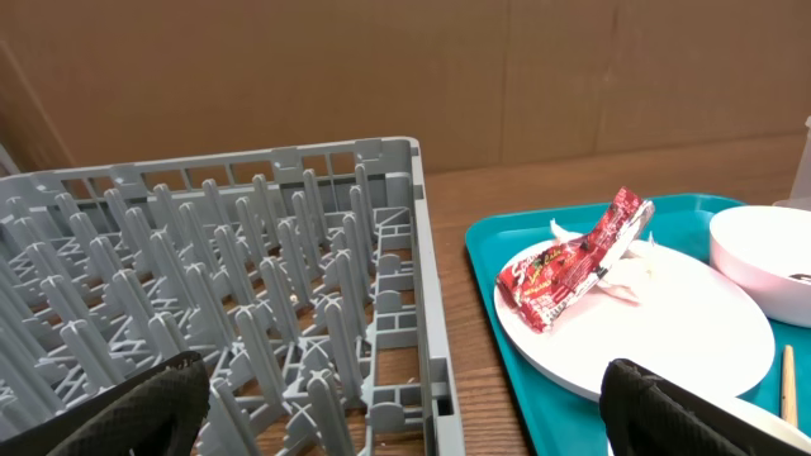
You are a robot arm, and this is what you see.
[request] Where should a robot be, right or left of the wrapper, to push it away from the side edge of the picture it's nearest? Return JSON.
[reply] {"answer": "right"}
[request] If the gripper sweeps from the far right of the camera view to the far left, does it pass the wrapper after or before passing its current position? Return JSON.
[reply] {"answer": "before"}
